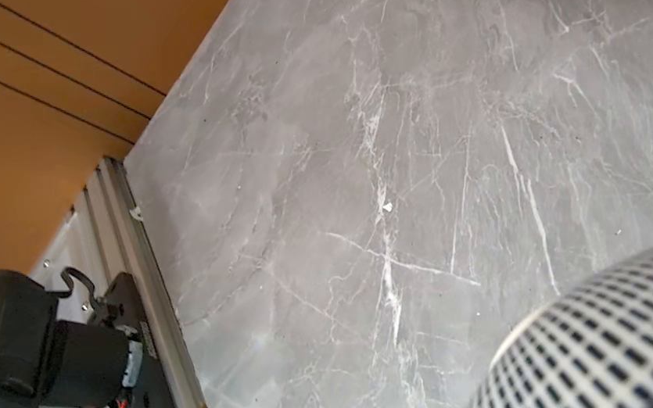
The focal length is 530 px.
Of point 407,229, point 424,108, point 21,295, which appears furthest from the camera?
point 21,295

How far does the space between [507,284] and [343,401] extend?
125 millimetres

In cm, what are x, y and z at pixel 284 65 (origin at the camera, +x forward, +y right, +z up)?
(50.9, -3.3, 12.1)

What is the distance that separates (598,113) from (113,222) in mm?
551

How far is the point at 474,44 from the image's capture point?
34.2 cm

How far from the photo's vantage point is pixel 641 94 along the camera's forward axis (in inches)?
9.59

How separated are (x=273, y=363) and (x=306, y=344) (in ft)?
0.108

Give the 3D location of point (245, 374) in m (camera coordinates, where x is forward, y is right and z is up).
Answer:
(0.401, -0.053, -0.114)

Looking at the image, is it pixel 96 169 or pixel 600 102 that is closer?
pixel 600 102

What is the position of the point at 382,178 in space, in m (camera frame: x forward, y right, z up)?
(0.364, 0.042, 0.017)

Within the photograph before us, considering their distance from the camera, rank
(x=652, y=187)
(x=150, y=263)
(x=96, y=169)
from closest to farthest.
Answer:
(x=652, y=187) → (x=150, y=263) → (x=96, y=169)

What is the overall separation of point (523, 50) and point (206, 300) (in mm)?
316

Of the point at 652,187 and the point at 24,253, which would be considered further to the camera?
the point at 24,253

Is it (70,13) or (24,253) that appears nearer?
(70,13)

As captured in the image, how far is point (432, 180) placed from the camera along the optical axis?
0.330 m

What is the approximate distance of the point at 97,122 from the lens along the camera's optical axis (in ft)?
2.359

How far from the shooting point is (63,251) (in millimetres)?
727

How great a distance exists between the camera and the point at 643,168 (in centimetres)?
23.2

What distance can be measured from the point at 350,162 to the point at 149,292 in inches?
10.07

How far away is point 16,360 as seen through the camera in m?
0.399

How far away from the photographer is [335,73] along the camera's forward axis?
446mm

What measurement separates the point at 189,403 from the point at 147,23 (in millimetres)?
430

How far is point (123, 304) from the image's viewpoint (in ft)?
1.793
